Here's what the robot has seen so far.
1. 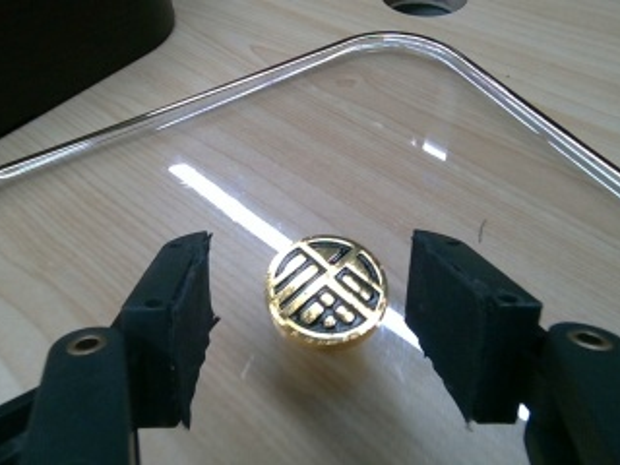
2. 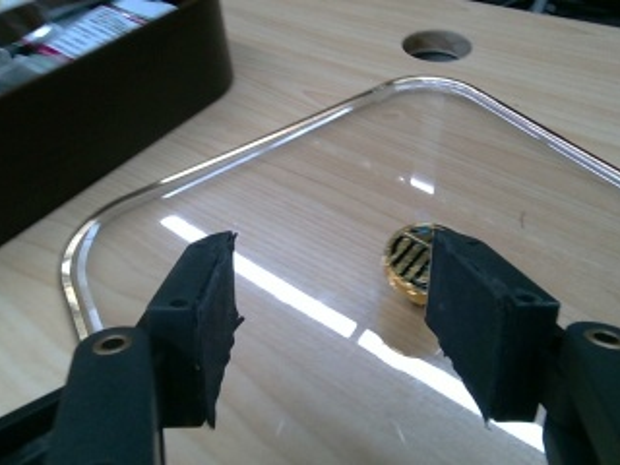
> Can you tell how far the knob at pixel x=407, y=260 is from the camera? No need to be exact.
The depth is 6 in.
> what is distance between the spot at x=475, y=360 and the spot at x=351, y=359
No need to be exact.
Straight line: 4 in.
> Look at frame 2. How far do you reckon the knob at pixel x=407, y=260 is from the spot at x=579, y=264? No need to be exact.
They're about 3 in apart.
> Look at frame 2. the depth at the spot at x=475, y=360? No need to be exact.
That's 3 in.
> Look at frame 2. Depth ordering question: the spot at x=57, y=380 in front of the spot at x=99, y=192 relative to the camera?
yep
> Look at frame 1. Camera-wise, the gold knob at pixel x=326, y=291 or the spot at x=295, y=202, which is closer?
Going with the gold knob at pixel x=326, y=291.
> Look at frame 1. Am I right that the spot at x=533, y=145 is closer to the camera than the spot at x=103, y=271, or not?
nope
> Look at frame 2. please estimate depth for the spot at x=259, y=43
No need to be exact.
Close to 13 in.
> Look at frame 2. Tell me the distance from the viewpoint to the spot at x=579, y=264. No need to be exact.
7 in, roughly.
